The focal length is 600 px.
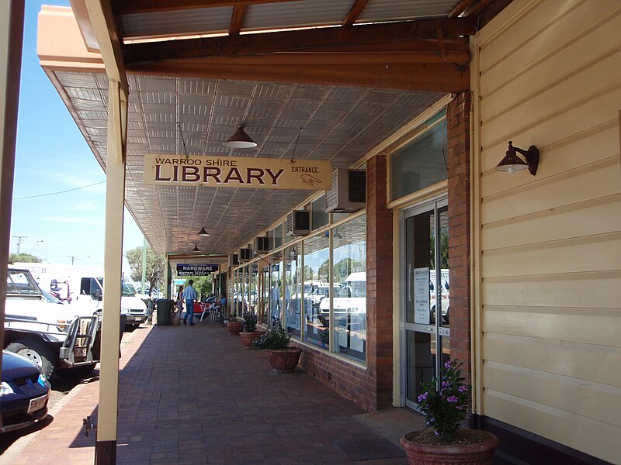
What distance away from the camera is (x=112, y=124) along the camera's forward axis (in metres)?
4.70

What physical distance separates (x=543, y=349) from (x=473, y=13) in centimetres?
282

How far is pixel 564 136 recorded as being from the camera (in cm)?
395

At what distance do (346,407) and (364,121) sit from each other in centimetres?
384

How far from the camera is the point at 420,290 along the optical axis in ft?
22.8

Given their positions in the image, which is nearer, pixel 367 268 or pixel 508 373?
pixel 508 373

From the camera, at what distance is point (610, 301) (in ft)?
11.5

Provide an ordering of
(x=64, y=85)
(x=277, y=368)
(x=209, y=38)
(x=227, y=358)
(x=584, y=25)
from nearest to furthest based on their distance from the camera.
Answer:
(x=584, y=25)
(x=209, y=38)
(x=64, y=85)
(x=277, y=368)
(x=227, y=358)

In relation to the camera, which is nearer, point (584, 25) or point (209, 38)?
point (584, 25)

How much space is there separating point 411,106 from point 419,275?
200cm

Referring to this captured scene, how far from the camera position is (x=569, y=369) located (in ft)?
12.6

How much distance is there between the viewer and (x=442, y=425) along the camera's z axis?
4250mm

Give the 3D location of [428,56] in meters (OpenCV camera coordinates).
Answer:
(1.00, -1.49, 5.10)

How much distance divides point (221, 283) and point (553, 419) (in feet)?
120

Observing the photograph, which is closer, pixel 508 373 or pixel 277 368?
pixel 508 373

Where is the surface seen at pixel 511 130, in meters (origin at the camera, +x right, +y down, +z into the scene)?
(1.53, -0.77, 4.56)

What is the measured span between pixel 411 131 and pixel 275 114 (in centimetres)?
155

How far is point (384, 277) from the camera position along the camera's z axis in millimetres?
7496

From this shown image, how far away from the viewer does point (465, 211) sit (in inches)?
201

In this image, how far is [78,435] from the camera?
6.69 metres

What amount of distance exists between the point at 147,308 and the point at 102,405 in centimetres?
2321

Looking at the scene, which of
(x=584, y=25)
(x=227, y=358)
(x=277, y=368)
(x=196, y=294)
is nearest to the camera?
(x=584, y=25)

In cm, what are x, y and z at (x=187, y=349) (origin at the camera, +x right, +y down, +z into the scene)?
(-320, 305, 1562)
